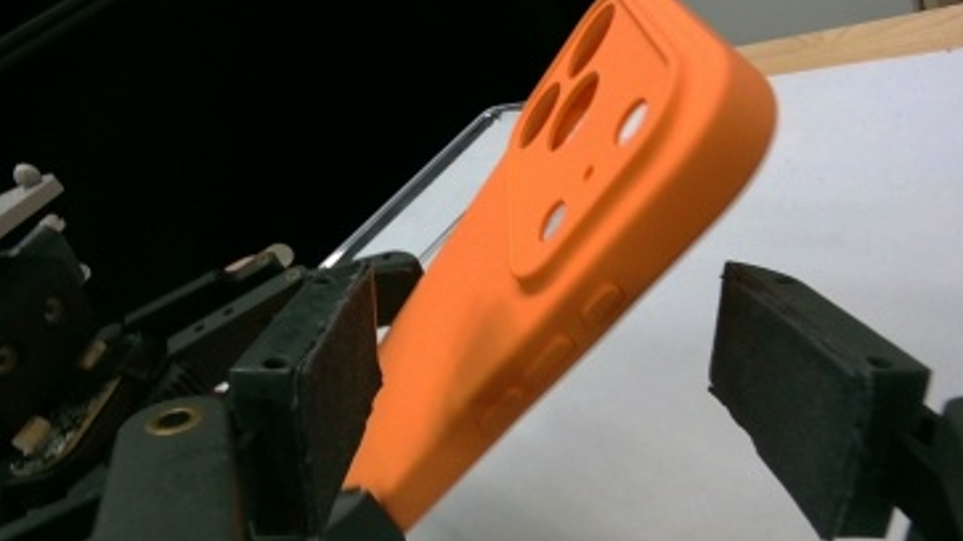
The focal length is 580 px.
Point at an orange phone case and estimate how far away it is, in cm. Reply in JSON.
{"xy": [643, 133], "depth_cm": 8.3}
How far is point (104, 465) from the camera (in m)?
0.151
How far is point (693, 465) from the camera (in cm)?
22.1
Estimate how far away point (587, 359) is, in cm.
29.3
